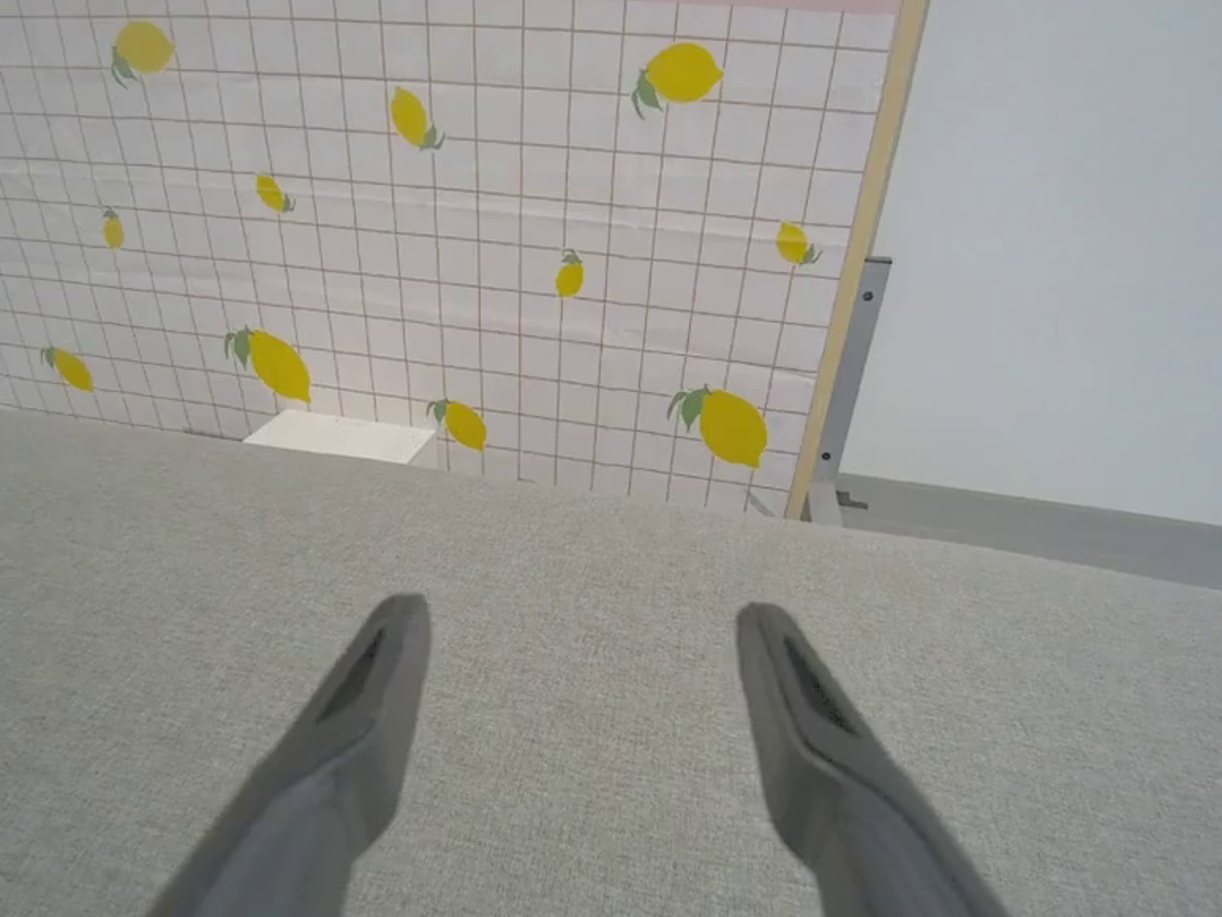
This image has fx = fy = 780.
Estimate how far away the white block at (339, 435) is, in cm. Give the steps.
True size ~ 22.7 cm
Opposite edges: (264, 426), (437, 448)
Size in pixels = sqrt((437 - 264)**2 + (448 - 426)**2) = 174 px
Distance from the camera = focal length * true size / size in pixels = 780 * 22.7 / 174 = 101.8 cm
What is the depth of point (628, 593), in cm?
35.7
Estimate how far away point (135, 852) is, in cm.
23.6
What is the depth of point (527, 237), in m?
0.844
